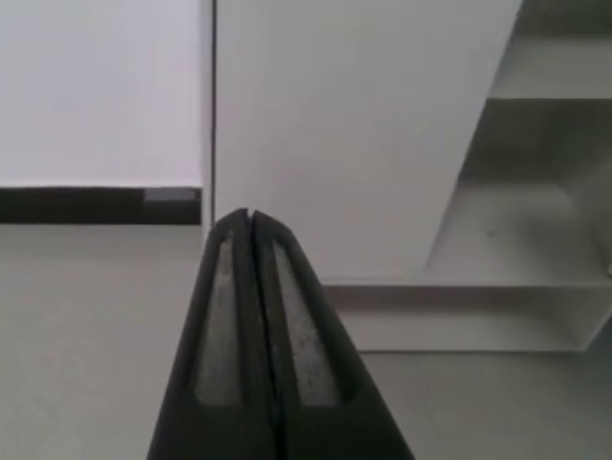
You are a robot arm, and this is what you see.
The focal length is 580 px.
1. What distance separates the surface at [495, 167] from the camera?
77.2 cm
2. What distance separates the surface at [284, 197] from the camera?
52.6 cm
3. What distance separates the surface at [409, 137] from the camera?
50.7 cm
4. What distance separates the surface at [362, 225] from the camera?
56.4 cm
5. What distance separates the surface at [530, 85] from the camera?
56.1 cm
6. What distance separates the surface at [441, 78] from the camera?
47.6 cm
